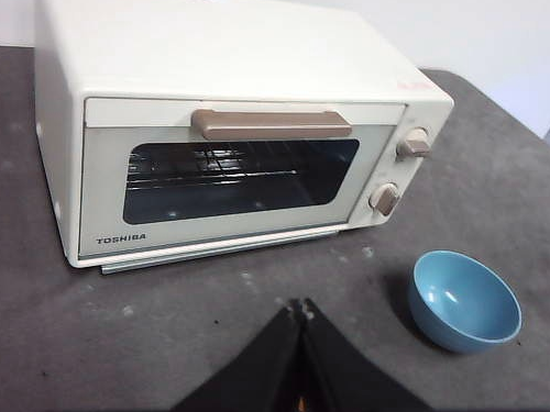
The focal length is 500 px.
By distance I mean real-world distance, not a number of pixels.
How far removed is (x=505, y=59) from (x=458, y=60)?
0.605 ft

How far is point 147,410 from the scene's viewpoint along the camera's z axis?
396 mm

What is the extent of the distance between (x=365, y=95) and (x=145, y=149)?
7.75 inches

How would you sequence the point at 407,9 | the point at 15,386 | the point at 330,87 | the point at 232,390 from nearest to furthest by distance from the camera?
the point at 232,390
the point at 15,386
the point at 330,87
the point at 407,9

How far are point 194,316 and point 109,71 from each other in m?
0.23

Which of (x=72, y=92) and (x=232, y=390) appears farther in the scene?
(x=72, y=92)

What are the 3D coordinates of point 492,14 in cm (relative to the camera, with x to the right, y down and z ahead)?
(50.5, -44.5, 115.2)

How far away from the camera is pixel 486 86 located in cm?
133.5

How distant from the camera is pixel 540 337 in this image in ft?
1.89

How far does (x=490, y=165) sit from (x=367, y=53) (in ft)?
1.49

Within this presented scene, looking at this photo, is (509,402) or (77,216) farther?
(509,402)

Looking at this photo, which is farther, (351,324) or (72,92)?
(351,324)

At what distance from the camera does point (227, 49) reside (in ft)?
1.44

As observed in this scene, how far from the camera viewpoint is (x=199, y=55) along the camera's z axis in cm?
41.8

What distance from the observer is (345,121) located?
0.43m

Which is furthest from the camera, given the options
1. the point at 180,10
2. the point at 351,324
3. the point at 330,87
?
the point at 351,324

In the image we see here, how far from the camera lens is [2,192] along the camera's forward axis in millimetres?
529

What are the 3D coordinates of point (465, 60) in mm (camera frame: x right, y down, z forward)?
(471, -359, 1222)

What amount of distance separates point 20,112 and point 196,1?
281 millimetres

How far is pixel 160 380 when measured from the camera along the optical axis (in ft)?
1.36

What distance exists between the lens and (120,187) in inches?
16.05

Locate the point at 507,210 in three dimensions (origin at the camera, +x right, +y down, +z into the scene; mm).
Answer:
(366, 7, 772)

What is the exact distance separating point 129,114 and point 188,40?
111 millimetres
